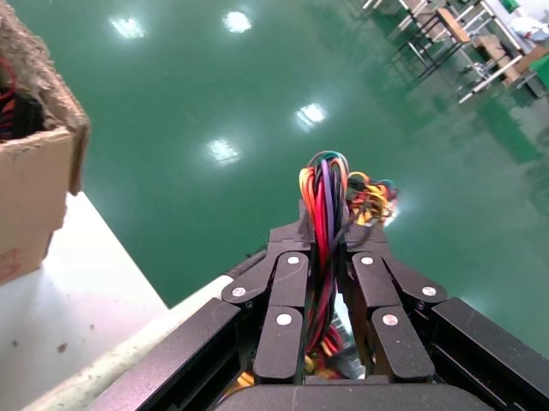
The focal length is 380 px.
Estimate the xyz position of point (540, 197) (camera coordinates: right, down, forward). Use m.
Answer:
(2.075, -0.064, 2.774)

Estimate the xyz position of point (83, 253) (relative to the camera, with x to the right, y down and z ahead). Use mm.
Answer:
(-267, 67, 539)

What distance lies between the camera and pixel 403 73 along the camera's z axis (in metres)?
2.660

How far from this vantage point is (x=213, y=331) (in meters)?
0.086

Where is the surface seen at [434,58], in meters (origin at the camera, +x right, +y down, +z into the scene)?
(1.243, -1.142, 2.832)

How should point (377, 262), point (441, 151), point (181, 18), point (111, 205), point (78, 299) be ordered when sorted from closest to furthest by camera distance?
point (377, 262) → point (78, 299) → point (111, 205) → point (181, 18) → point (441, 151)

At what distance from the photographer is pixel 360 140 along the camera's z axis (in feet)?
6.794

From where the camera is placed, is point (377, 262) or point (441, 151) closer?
point (377, 262)

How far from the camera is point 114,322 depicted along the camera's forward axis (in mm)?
519

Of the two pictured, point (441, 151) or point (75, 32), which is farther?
point (441, 151)

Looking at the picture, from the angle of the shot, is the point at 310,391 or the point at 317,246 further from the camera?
the point at 317,246

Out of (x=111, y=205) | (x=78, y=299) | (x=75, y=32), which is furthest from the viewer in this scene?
(x=75, y=32)

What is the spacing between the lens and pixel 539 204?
2738 millimetres

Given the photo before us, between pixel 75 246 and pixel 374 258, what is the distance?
1.725 feet

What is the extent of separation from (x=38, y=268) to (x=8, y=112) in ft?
0.913

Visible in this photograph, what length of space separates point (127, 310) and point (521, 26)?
2781mm

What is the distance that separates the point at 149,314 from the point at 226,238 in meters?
0.867

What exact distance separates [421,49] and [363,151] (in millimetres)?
1308

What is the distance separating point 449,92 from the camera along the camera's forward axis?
285.6 cm

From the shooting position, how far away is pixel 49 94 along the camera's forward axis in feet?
0.935

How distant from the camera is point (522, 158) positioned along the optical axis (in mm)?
2933

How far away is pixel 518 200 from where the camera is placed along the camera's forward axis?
8.504 feet

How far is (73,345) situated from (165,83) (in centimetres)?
133.5
